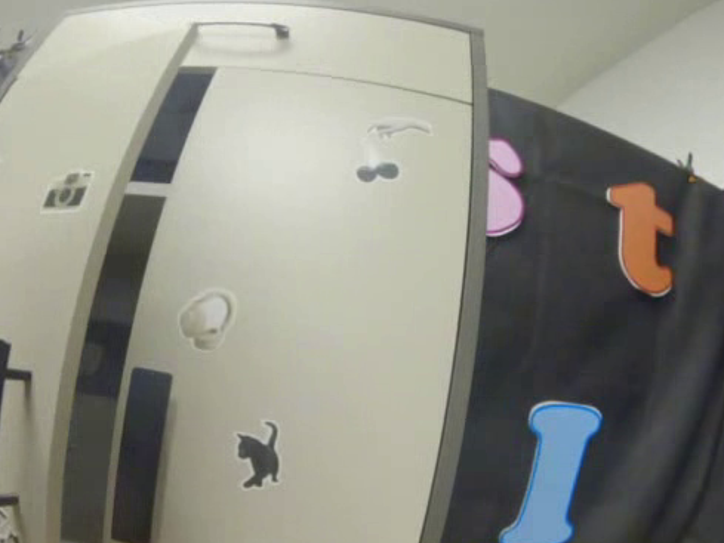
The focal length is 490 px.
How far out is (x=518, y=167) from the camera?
2.971ft

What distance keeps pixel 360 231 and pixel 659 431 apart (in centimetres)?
82.6

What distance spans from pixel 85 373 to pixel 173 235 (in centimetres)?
32.9

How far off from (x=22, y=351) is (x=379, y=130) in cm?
37.3

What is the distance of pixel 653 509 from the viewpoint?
2.460 feet

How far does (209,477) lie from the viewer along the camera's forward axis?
31.7cm

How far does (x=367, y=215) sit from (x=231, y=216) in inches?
4.56

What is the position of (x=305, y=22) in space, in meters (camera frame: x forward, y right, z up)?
(0.496, -0.056, 0.342)

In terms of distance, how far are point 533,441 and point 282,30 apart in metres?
0.834

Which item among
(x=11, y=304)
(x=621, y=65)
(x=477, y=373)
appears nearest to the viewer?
(x=11, y=304)

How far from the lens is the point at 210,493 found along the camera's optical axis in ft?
1.024

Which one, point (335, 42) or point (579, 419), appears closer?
point (335, 42)

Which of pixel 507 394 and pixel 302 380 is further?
pixel 507 394

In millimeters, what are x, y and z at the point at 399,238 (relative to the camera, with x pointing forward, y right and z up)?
(406, 32, 32)

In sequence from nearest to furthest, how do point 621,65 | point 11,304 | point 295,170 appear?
1. point 11,304
2. point 295,170
3. point 621,65

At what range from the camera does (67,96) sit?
375mm

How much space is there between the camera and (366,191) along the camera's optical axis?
0.418 m

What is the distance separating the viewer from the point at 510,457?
777 mm

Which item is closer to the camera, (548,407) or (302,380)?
(302,380)

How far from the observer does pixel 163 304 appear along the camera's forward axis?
36.2 cm

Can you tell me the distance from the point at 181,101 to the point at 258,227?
0.831ft

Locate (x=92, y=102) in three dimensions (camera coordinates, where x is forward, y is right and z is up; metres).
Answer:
(0.369, -0.238, 0.194)

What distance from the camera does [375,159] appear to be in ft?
1.415
